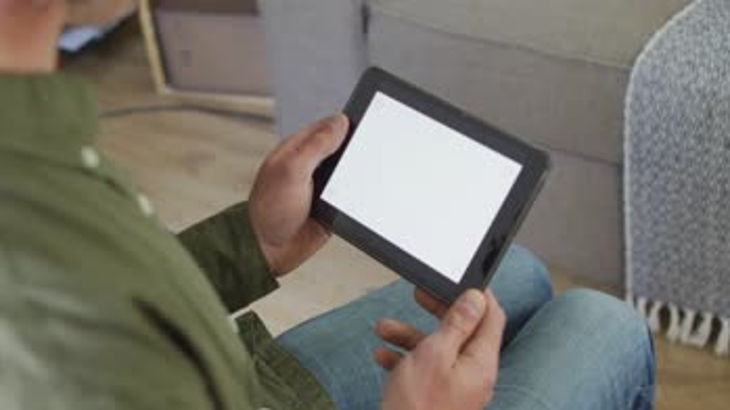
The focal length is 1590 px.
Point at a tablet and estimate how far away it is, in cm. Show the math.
Pixel: (425, 187)
Opposite edges: (348, 134), (509, 243)
Apparent size = sqrt((509 - 348)^2 + (243 - 134)^2) = 194 px
Physical size ≈ 19.0 cm
Depth = focal length * physical size / apparent size = 1590 * 19.0 / 194 = 155.7 cm
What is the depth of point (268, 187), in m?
1.58
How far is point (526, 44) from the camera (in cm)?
205.9
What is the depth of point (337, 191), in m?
1.58
